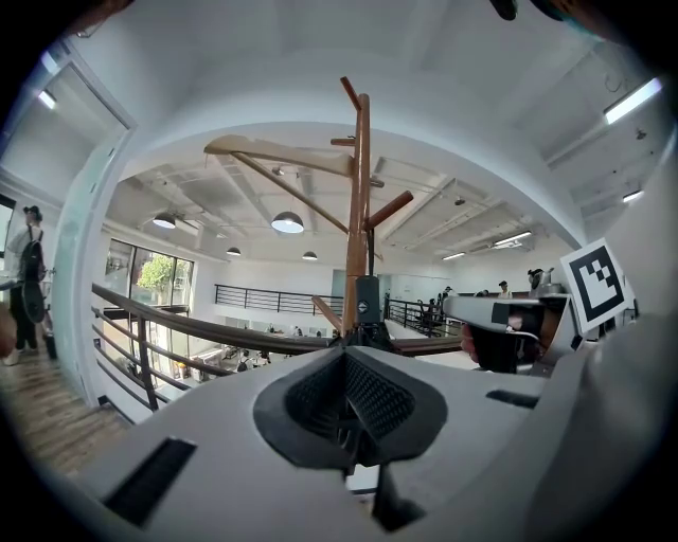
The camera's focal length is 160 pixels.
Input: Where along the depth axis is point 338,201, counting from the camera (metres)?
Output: 4.14 m
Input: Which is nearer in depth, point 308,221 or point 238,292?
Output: point 308,221
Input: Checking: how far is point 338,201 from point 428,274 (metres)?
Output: 4.53 m
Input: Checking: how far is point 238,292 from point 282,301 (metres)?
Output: 1.92 m
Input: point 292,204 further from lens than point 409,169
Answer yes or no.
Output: yes
